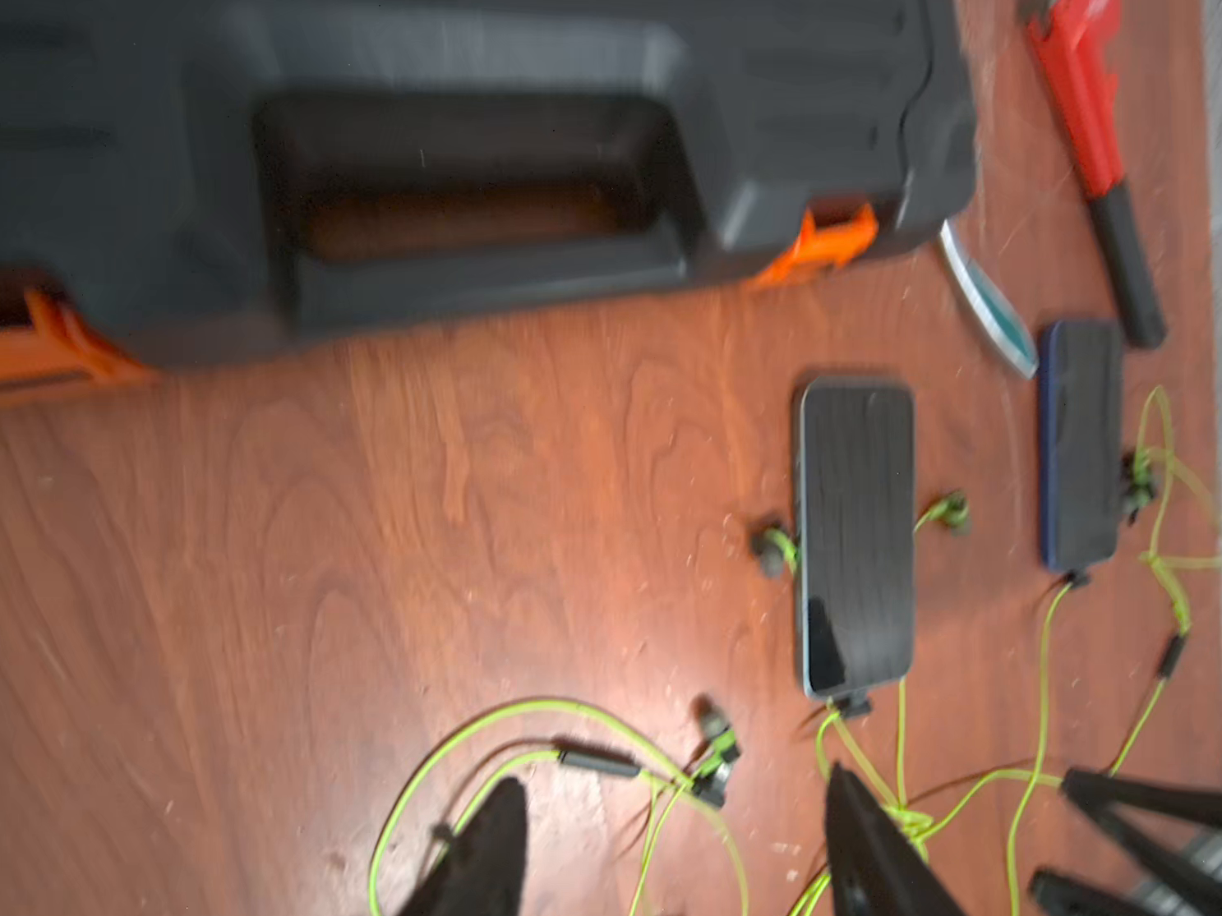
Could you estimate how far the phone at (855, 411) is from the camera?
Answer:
27.5 centimeters from the camera.
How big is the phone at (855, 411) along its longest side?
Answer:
I'd put the phone at (855, 411) at 14.9 centimeters.
